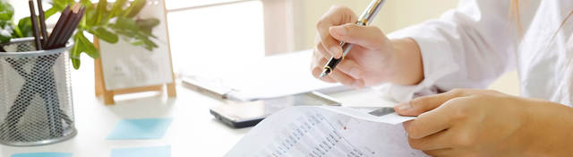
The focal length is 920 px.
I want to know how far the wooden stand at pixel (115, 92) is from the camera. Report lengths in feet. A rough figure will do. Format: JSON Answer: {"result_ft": 5}
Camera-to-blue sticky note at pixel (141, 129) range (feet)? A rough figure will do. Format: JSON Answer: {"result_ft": 4}
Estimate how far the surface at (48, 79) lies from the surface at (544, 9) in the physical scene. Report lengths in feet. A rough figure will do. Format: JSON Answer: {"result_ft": 2}
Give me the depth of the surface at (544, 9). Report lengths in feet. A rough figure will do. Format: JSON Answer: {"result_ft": 4}
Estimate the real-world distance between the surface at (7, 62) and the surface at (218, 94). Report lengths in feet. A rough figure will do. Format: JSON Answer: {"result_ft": 1}
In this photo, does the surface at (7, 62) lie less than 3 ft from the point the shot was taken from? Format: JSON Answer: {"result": false}
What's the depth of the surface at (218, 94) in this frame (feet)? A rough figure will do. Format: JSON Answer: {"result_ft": 5}
